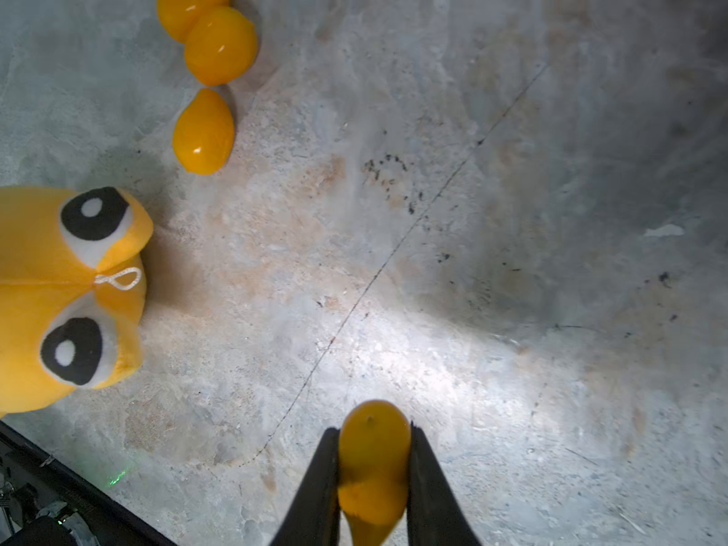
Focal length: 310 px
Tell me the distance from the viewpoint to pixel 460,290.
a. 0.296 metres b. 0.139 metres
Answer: b
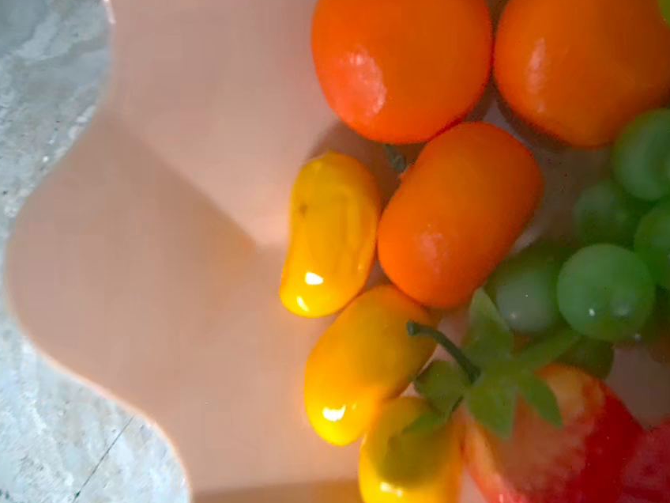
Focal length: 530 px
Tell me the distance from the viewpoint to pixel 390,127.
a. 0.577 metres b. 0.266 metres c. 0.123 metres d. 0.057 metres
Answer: c
